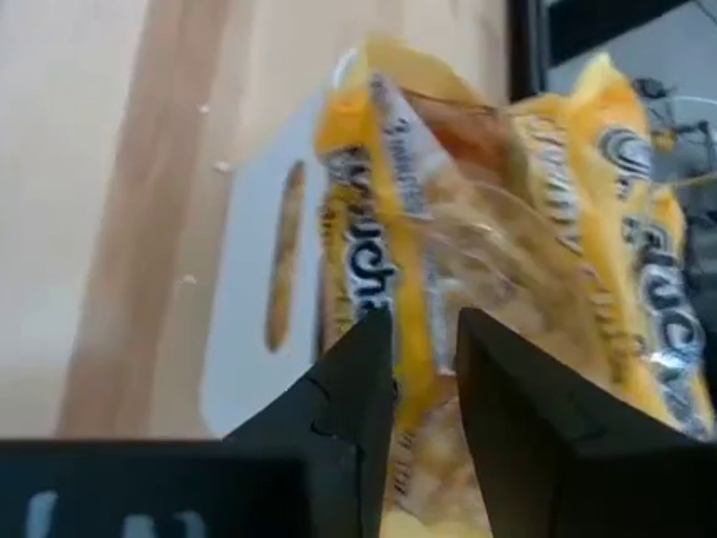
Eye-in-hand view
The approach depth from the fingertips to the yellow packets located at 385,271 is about 4.1 cm.
